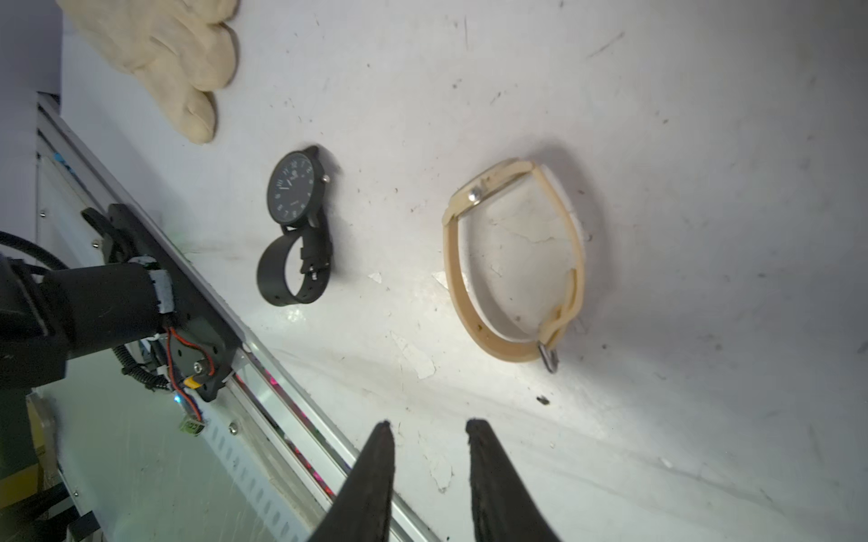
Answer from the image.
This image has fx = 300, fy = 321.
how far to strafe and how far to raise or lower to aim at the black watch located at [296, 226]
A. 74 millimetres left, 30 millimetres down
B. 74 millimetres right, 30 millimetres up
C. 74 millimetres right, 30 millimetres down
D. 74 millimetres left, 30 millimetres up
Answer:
D. 74 millimetres left, 30 millimetres up
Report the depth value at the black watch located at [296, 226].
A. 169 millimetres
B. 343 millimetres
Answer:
A. 169 millimetres
